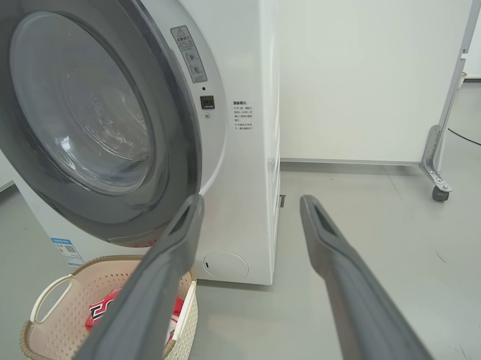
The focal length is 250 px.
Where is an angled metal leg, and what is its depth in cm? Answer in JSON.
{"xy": [428, 168], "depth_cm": 92.4}
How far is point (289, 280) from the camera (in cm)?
61.6
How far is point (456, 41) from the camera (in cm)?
70.2
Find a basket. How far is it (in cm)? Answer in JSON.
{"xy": [53, 334], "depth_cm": 43.9}
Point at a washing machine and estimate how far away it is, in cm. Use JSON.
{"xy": [156, 121], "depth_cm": 30.0}
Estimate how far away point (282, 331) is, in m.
0.511
